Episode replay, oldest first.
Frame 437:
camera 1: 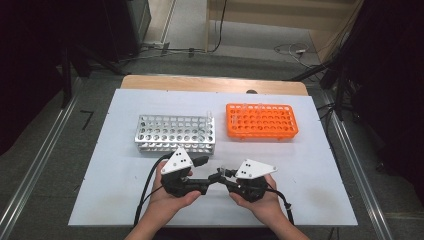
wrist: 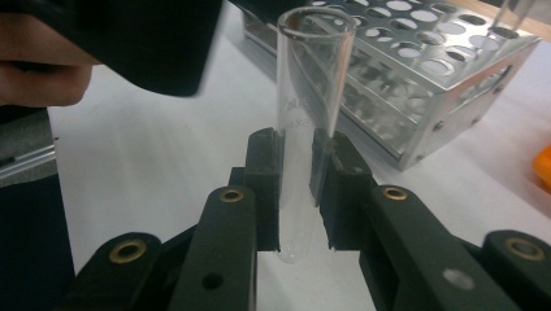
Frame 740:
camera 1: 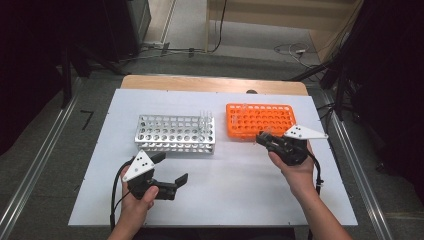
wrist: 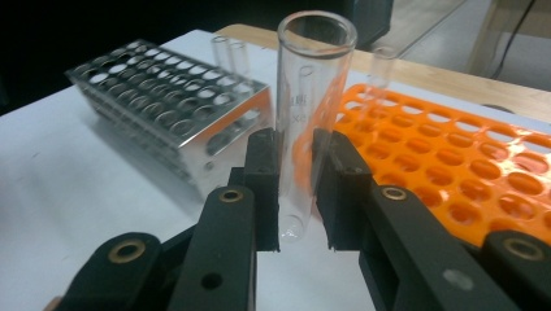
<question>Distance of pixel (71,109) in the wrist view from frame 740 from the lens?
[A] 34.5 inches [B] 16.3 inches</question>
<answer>B</answer>
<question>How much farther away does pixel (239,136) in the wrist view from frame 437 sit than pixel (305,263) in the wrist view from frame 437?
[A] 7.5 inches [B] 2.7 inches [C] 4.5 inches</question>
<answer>B</answer>
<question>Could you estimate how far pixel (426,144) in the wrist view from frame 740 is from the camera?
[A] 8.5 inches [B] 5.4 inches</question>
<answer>A</answer>
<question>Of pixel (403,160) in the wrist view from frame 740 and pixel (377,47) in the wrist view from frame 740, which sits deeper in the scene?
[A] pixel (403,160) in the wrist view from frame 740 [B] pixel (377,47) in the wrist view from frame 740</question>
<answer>B</answer>
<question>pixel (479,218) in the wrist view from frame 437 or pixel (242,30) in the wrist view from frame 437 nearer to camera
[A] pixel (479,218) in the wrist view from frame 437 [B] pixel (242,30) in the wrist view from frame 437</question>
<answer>A</answer>
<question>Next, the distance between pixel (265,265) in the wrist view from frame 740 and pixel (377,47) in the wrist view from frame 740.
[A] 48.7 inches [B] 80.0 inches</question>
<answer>B</answer>
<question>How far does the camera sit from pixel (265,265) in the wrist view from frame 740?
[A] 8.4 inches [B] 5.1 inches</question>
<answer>A</answer>
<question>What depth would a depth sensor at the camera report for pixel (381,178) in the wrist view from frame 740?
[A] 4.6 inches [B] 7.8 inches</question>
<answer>B</answer>
